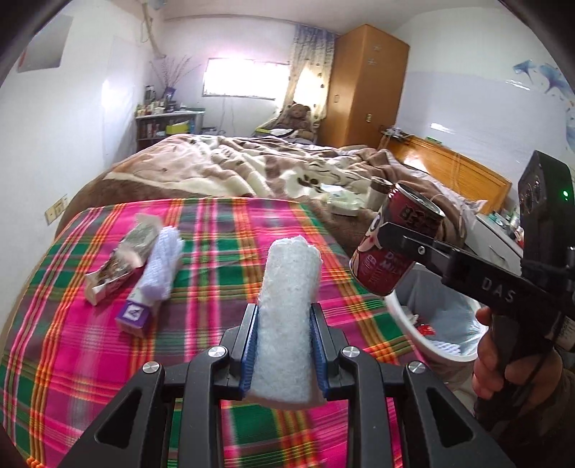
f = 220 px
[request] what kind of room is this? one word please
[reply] bedroom
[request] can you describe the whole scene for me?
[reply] a black gripper reaches in from the bottom and holds a whitish, blurry object over a bright plaid cloth, where a few wrapped items lie on the left. on the right, a hand holds a second black device near a dark red can-like item, with a white tub below it. behind them there's a bed with a brown and cream patterned cover, a tall wooden cabinet and a bright window.
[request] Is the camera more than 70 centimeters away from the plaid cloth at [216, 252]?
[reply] No.
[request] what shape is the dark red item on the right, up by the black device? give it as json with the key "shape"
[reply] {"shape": "cylinder"}
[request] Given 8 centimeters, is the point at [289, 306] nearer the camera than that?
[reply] No.
